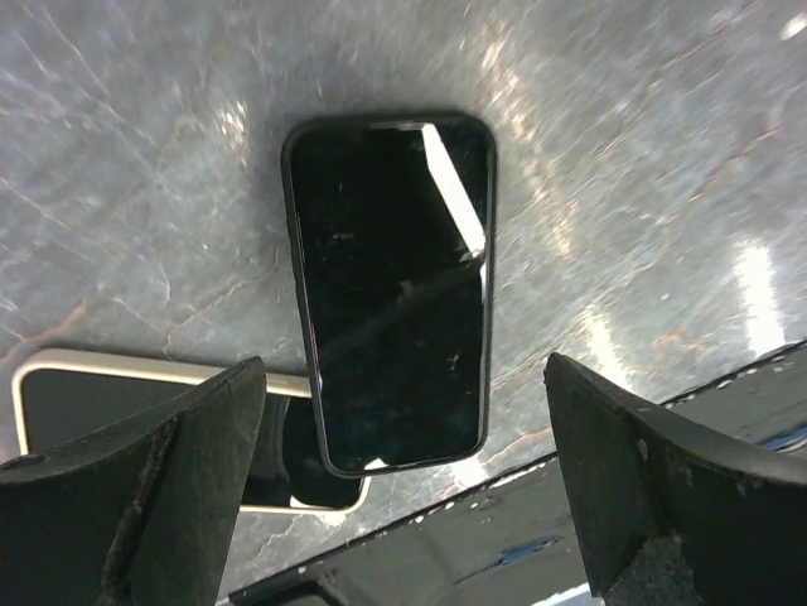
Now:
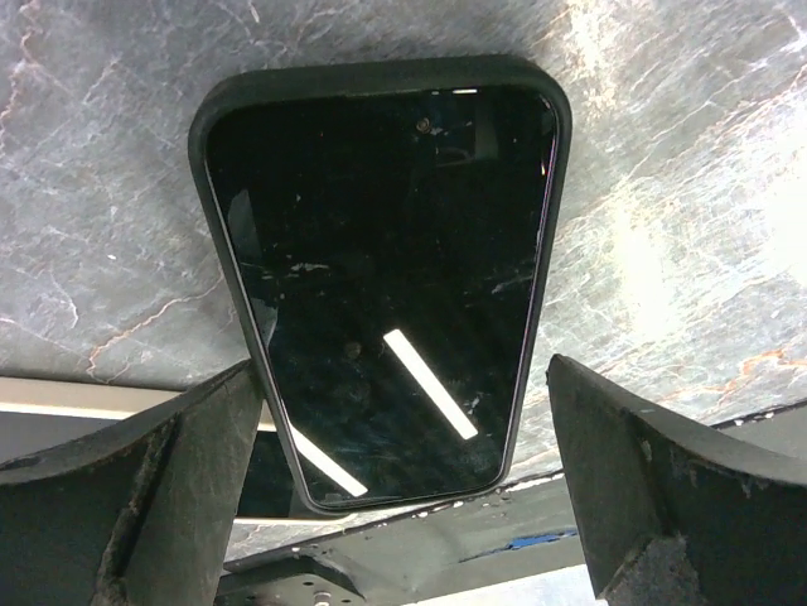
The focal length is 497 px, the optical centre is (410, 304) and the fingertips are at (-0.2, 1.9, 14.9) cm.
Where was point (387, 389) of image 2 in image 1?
[392, 341]
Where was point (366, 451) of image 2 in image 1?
[374, 405]
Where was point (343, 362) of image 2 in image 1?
[361, 316]
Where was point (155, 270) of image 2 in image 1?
[232, 258]
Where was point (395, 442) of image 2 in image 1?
[397, 397]
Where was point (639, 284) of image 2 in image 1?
[563, 270]
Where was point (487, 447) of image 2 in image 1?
[467, 407]
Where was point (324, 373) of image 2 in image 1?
[349, 326]
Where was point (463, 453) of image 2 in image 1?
[449, 413]
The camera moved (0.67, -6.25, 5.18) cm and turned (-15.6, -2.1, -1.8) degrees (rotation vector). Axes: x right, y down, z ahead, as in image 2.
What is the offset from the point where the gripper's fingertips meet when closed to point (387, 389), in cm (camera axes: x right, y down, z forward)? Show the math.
In image 1: (392, 341)
Lens distortion: small
Corrected for the turn = (392, 341) rotated by (15.6, 2.1, 1.8) degrees = (411, 204)
Shift in y = 204 - 389 = -185 px
Pixels from centre = 204 - 304 = -100 px
Depth = (focal length * move down - pixels from centre * move ahead) / shift = (497 * (-6.25) - (-100) * 5.18) / (-185) = (-3106.25 - (-518)) / (-185) = -2588.25 / (-185) = 14.0 cm
Right of the camera = (x - centre x) * depth / focal length = (387 - 410) * 14.0 / 497 = -0.6 cm
Down from the camera = (y - centre y) * depth / focal length = (389 - 304) * 14.0 / 497 = 2.4 cm
From the fingertips = (right, down, depth) - fingertips = (-0.6, 2.4, 14.0) - (-0.2, 1.9, 14.9) = (-0.4, 0.5, -0.9) cm
Would the fingertips close on that exact spot? yes
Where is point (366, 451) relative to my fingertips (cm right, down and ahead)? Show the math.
In image 1: (374, 405)
Lens distortion: small
Corrected for the turn = (374, 405) rotated by (15.6, 2.1, 1.8) degrees = (392, 267)
Shift in y = 267 - 451 = -184 px
Pixels from centre = 267 - 304 = -37 px
Depth = (focal length * move down - pixels from centre * move ahead) / shift = (497 * (-6.25) - (-37) * 5.18) / (-184) = (-3106.25 - (-191.66)) / (-184) = -2914.59 / (-184) = 15.8 cm
Right of the camera = (x - centre x) * depth / focal length = (366 - 410) * 15.8 / 497 = -1.4 cm
Down from the camera = (y - centre y) * depth / focal length = (451 - 304) * 15.8 / 497 = 4.7 cm
From the fingertips = (right, down, depth) - fingertips = (-1.4, 4.7, 15.8) - (-0.2, 1.9, 14.9) = (-1.2, 2.8, 0.9) cm
Would the fingertips close on that exact spot? no
